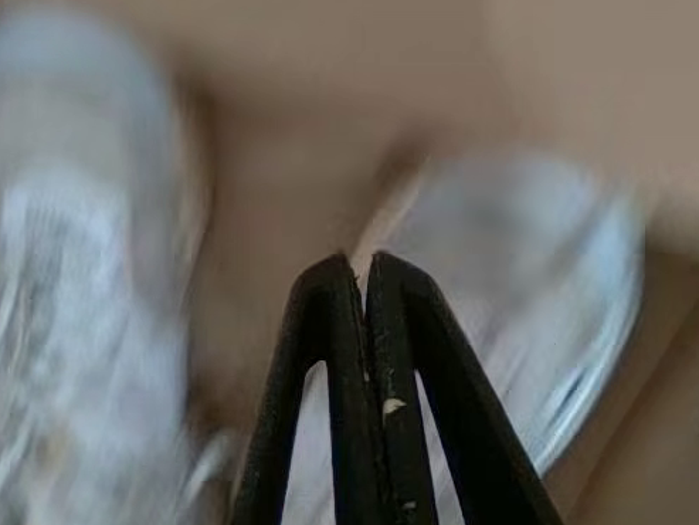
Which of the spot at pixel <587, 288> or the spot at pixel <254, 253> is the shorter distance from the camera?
the spot at pixel <587, 288>
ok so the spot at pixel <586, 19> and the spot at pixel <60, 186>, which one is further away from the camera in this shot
the spot at pixel <60, 186>
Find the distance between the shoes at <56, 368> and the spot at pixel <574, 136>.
22.1cm
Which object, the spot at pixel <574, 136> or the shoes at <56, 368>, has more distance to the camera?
the shoes at <56, 368>
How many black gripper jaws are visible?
There are two black gripper jaws.
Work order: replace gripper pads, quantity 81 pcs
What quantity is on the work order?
81 pcs
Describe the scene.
A black gripper with its jaws nearly closed points at a brown surface. Beyond it are two blurry, whitish objects that look like shoes, one on the left and one on the right.
